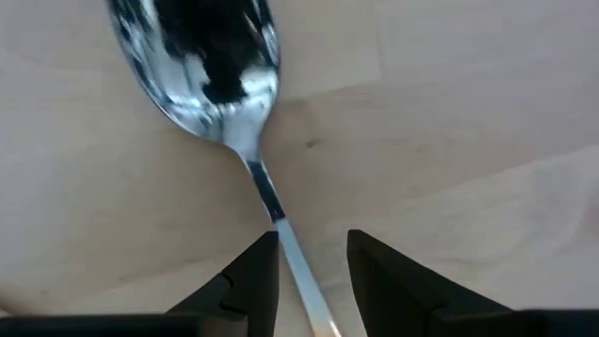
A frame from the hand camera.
> Straight-line from the fingertips, is the thin handle at pixel (303, 275) at most 38 mm away?
Yep.
> To get the thin handle at pixel (303, 275) over to the spoon at pixel (199, 44), would it have to go right or left in the image?
left
> vertically in the picture, does the thin handle at pixel (303, 275) go down or up to reach the spoon at pixel (199, 44)?
up
